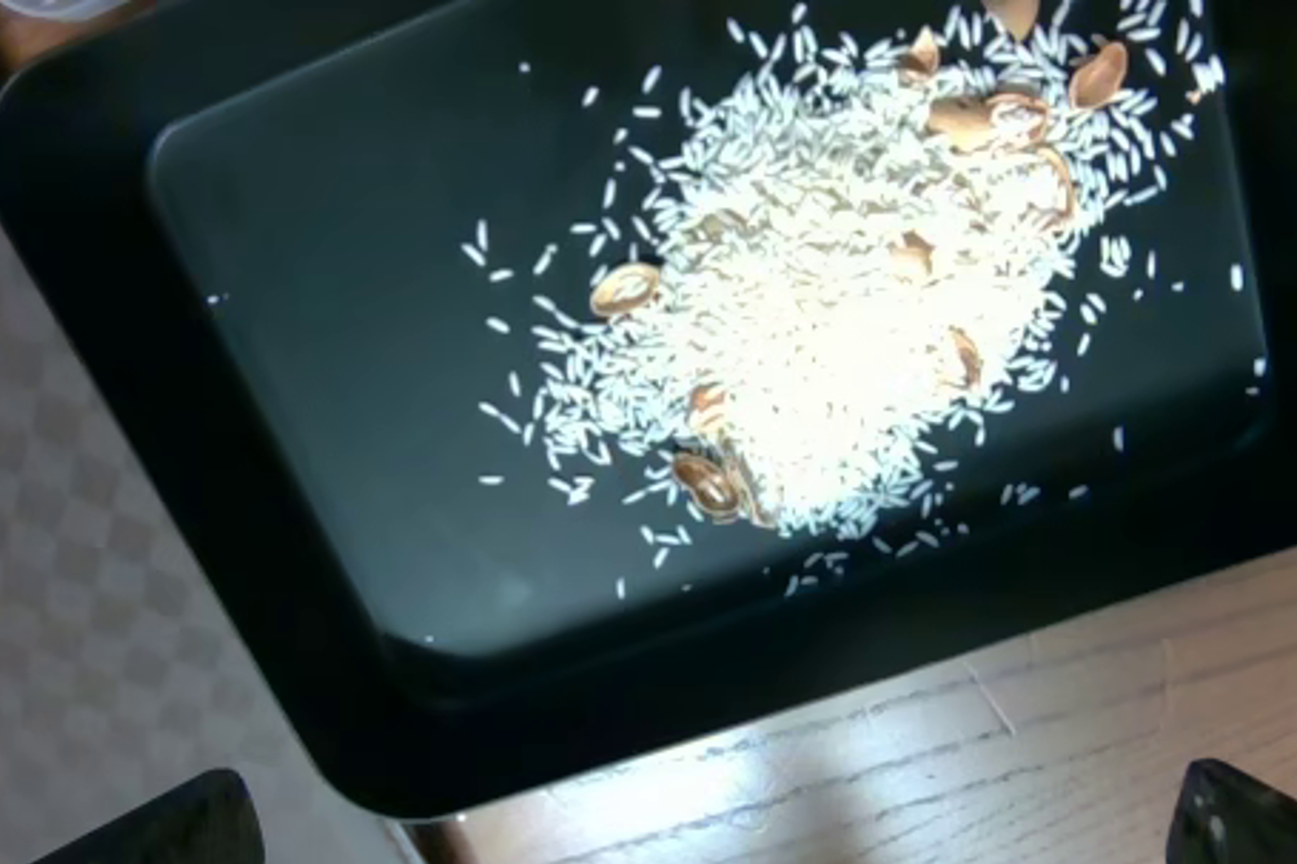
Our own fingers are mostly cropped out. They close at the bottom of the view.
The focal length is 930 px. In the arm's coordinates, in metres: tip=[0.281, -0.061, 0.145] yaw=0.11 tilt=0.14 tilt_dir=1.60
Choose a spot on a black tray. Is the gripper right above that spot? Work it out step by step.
Black tray: pixel (243, 124)
Spot straight below the gripper: (691, 475)
Error right in the picture ≈ -0.106 m
Error up in the picture ≈ 0.085 m
Picture right, in the arm's axes = (cos(yaw), sin(yaw)) = (cos(0.11), sin(0.11)) = (0.994, 0.110)
Picture up, in the arm's axes = (-sin(yaw), cos(yaw)) = (-0.110, 0.994)
Move = error right × picture right + error up × picture up = -0.106 × (0.994, 0.110) + 0.085 × (-0.110, 0.994) = (-0.115, 0.073) m
Target = tip + move = (0.281, -0.061) + (-0.115, 0.073) = (0.166, 0.012) m
Distance to move = √((-0.115)² + 0.073²) = 0.136 m
Lined up (within 0.02 m)? 0.136 ≥ 0.02, so no
